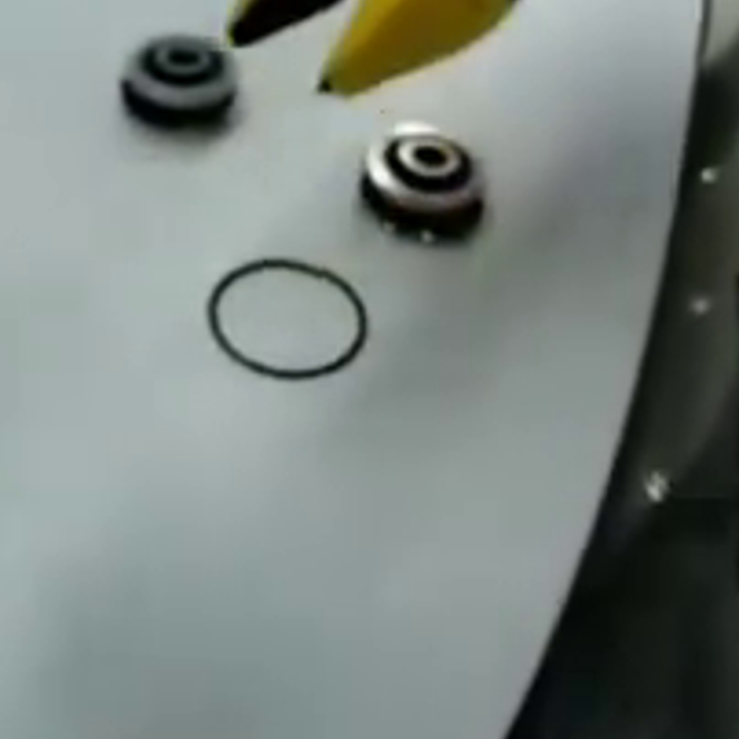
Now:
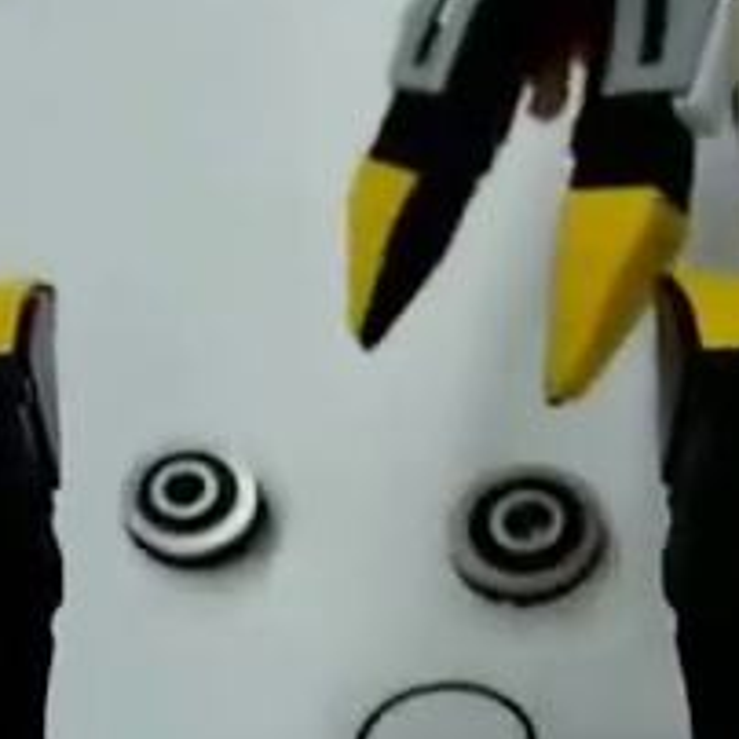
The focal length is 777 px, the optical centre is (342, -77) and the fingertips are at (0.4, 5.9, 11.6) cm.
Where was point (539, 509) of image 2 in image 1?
[440, 153]
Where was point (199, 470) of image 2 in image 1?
[198, 50]
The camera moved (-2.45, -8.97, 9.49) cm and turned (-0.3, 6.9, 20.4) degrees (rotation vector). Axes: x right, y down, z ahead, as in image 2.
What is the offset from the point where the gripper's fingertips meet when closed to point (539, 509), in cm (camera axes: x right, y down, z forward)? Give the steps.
In image 1: (440, 153)
Lens distortion: too large to triangulate
Depth by eye: about 16.0 cm
Right of the camera: about 5.3 cm
Down from the camera: about 15.7 cm
Offset = (right, down, depth) - fingertips = (5.3, 15.7, 16.0) - (0.4, 5.9, 11.6) = (4.9, 9.8, 4.4) cm
Would closing now pinch that exact spot? no
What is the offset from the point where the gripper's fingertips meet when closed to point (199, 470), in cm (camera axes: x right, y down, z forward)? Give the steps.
In image 1: (198, 50)
Lens distortion: too large to triangulate
Depth by eye: about 18.2 cm
Right of the camera: about -4.2 cm
Down from the camera: about 15.9 cm
Offset = (right, down, depth) - fingertips = (-4.2, 15.9, 18.2) - (0.4, 5.9, 11.6) = (-4.6, 10.0, 6.6) cm
Would closing now pinch that exact spot? no
